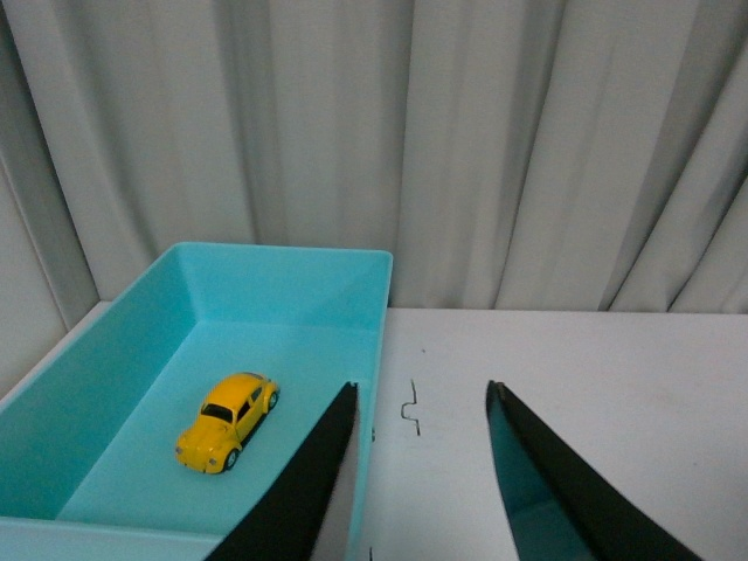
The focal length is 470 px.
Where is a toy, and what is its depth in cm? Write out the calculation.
Position in the image: (246, 396)
Edges: (194, 468), (258, 374)
Apparent size = sqrt((258 - 194)**2 + (468 - 374)**2) = 114 px
True size ~ 9.3 cm
Distance = focal length * true size / apparent size = 470 * 9.3 / 114 = 38.3 cm
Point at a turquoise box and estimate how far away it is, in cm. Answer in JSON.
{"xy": [95, 485], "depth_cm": 36.7}
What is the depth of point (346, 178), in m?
0.488
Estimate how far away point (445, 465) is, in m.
0.390
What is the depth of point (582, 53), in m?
0.412
